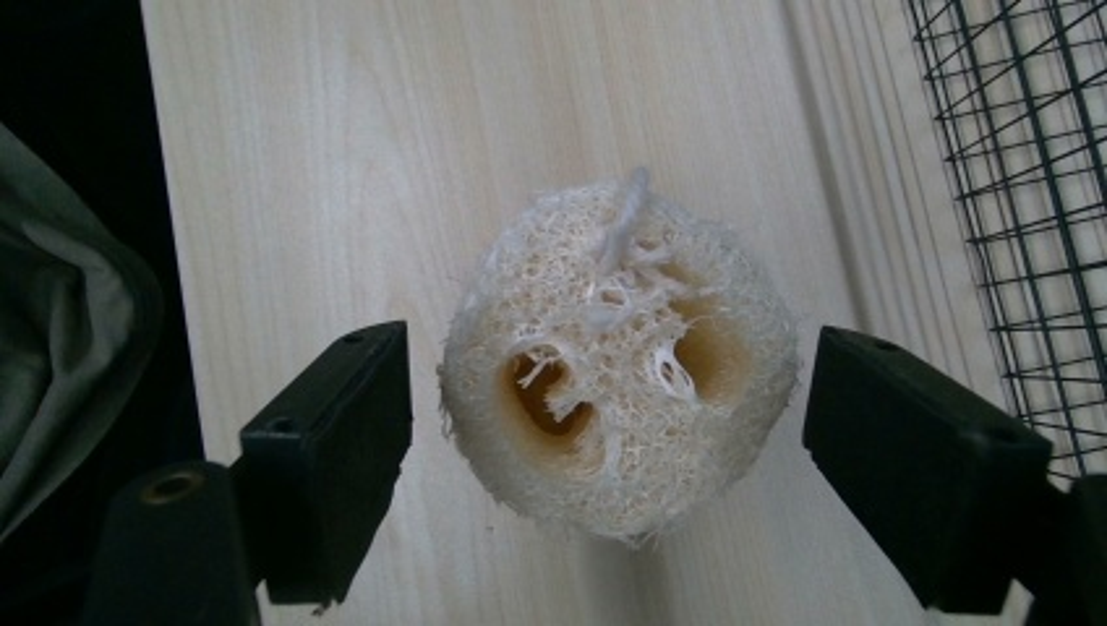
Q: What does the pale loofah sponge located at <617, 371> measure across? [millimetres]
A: ~58 mm
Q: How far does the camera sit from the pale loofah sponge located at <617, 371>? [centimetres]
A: ~9.8 cm
